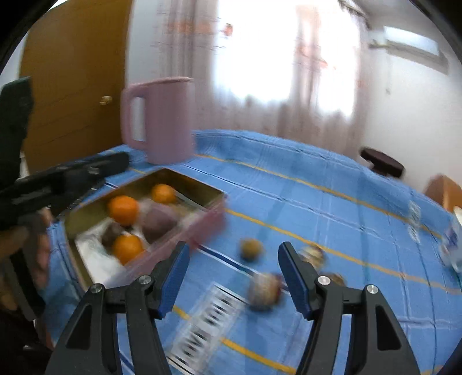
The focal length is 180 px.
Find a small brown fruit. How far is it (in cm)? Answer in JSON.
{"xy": [251, 249], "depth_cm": 19.0}
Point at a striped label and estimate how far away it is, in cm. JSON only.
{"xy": [208, 323], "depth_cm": 13.1}
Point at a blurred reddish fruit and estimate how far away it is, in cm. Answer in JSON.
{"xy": [264, 291], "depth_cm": 13.4}
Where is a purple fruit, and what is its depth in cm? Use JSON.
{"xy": [158, 222], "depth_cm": 18.7}
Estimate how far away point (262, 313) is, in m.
0.141
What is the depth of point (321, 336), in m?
0.042
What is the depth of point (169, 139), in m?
0.389
